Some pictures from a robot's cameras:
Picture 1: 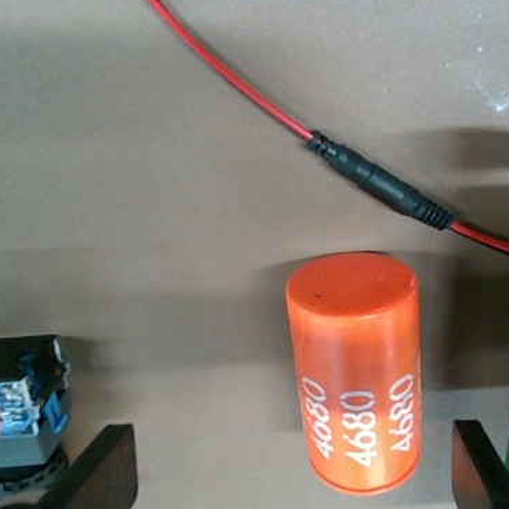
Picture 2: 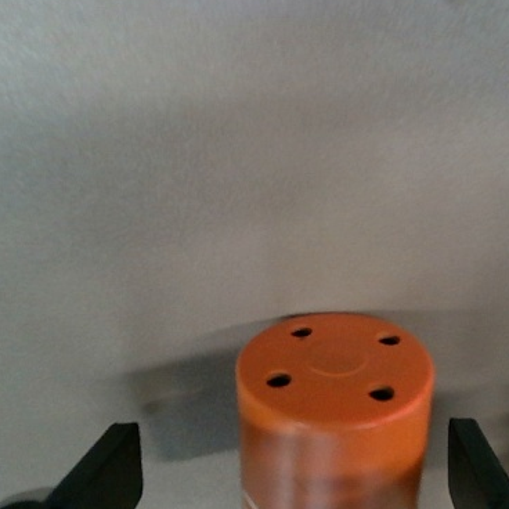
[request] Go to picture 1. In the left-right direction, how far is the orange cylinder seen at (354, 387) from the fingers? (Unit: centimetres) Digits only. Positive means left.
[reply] -1.8
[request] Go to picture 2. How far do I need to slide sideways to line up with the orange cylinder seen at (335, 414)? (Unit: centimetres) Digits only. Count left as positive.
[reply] -1.1
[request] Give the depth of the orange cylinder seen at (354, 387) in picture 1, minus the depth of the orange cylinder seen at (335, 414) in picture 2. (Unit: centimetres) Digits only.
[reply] 7.0
